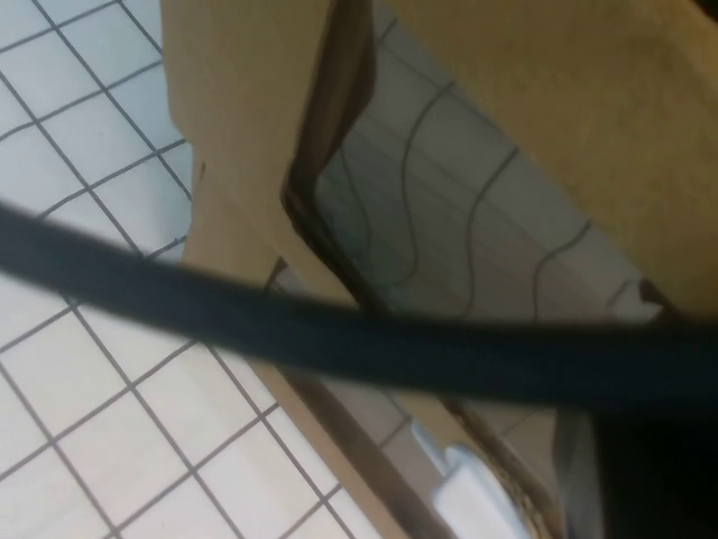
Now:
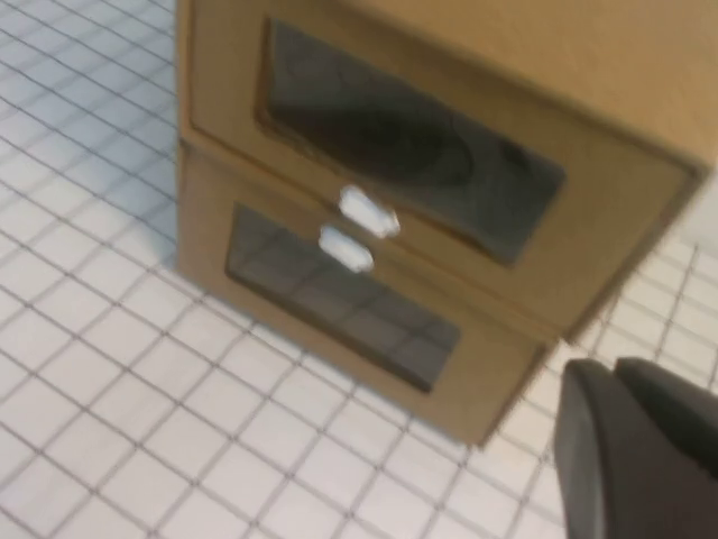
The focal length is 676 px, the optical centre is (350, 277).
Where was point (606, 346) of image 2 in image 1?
out of view
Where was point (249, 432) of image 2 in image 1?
out of view
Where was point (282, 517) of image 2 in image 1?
out of view
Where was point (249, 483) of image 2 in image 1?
out of view
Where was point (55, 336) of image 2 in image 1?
out of view
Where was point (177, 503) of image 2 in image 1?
out of view
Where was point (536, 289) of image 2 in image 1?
out of view
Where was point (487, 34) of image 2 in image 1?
out of view
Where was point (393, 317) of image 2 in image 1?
out of view
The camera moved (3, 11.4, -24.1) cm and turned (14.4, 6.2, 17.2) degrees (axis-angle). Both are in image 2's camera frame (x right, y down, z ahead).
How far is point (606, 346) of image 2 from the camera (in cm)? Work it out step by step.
Same point in image 1: out of view, so can't triangulate
Depth ≈ 57.7 cm
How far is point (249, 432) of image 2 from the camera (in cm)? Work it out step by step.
Same point in image 1: out of view, so can't triangulate
Depth ≈ 47.9 cm
